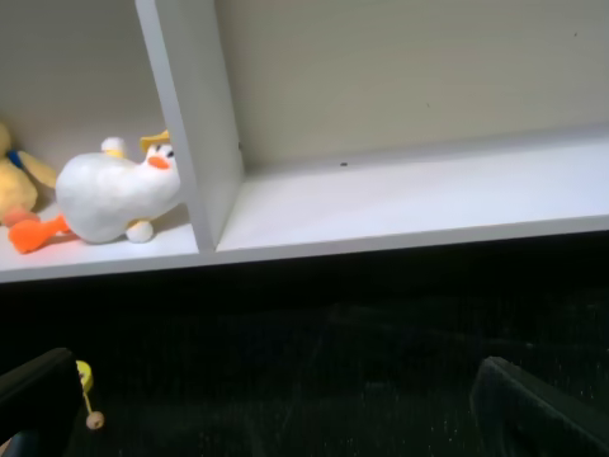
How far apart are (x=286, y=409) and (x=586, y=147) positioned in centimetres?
36.3

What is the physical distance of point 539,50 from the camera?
1.363 ft

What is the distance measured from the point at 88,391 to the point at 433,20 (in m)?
0.450

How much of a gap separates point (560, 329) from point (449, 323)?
0.079 m

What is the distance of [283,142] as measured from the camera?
1.494 ft

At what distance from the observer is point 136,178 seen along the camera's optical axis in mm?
325

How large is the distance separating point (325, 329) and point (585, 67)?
14.11 inches

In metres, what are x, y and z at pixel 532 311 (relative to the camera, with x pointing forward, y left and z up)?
(0.348, -0.184, -0.068)

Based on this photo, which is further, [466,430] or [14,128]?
[14,128]

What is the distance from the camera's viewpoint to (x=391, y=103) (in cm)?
43.7

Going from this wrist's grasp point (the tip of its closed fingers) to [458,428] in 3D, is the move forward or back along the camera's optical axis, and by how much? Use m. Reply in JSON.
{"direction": "forward", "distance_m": 0.165}

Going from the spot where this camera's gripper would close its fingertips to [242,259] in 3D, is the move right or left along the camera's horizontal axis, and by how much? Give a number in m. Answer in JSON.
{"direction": "left", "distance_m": 0.041}

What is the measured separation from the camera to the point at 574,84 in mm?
429

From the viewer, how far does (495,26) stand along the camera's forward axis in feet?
1.332

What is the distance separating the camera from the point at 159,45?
24.7 centimetres

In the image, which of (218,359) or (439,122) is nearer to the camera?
(218,359)

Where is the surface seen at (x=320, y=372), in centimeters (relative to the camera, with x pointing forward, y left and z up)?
(31.5, -1.2, -10.9)

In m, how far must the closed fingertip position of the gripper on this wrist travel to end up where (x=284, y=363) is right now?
0.240

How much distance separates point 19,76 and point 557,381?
54.9 centimetres

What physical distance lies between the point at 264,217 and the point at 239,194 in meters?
0.064

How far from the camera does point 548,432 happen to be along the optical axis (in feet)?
0.242

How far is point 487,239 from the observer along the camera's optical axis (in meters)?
0.304

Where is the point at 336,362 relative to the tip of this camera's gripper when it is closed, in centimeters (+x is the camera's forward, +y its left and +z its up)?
(22.3, -3.1, -7.2)

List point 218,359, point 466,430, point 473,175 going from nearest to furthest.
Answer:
1. point 466,430
2. point 218,359
3. point 473,175

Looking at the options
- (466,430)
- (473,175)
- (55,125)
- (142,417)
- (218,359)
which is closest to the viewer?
(466,430)

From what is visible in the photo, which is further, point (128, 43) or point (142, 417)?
point (128, 43)

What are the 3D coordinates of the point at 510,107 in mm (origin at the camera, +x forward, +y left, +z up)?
(438, -209, 124)
